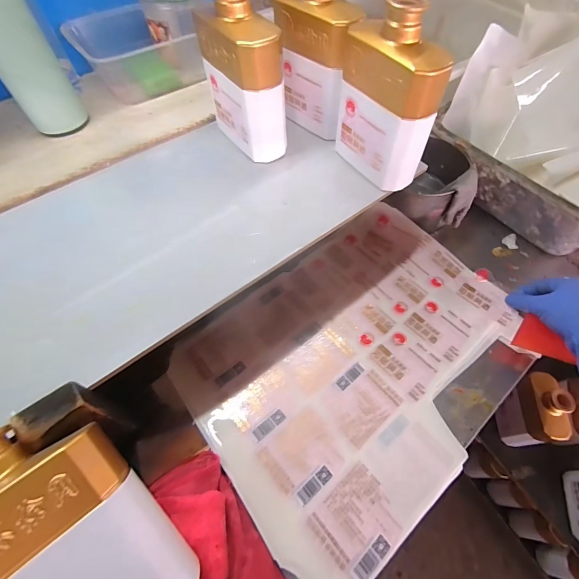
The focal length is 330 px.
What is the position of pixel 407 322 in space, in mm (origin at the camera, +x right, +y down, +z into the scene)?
(154, 42, 422)

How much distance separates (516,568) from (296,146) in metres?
1.06

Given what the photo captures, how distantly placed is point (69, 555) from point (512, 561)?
1.00 m

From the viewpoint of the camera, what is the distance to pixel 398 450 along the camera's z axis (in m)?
0.35

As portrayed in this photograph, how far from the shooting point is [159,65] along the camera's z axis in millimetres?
467

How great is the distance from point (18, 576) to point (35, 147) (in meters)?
0.42

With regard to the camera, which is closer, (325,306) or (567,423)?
(325,306)

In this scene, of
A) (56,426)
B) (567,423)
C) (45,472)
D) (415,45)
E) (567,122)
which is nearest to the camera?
(45,472)

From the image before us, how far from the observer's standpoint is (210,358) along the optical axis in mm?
406

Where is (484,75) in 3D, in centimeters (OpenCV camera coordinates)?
(31.5, -34.6, 50.3)

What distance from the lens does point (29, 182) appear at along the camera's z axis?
1.258 ft

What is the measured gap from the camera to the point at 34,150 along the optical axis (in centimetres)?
40.7

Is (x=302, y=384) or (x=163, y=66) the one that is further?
(x=163, y=66)

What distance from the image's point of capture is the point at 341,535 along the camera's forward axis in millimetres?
315

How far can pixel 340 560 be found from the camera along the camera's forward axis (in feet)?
1.00

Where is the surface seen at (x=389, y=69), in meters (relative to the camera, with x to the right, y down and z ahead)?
(0.092, -0.200, 0.286)

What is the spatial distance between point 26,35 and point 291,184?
0.32 metres

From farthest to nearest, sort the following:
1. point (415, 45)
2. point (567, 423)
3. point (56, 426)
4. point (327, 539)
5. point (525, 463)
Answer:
point (525, 463)
point (567, 423)
point (327, 539)
point (415, 45)
point (56, 426)

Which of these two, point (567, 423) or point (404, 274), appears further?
point (567, 423)

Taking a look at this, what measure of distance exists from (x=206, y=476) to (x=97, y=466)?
125 millimetres

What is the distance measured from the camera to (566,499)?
604 mm

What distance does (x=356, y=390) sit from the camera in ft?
1.25

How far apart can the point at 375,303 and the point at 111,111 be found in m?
0.44
